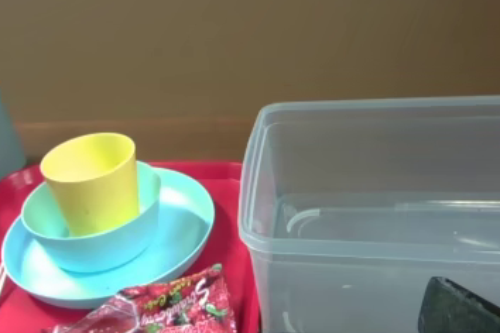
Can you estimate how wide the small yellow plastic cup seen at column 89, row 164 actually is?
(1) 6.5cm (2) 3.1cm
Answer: 1
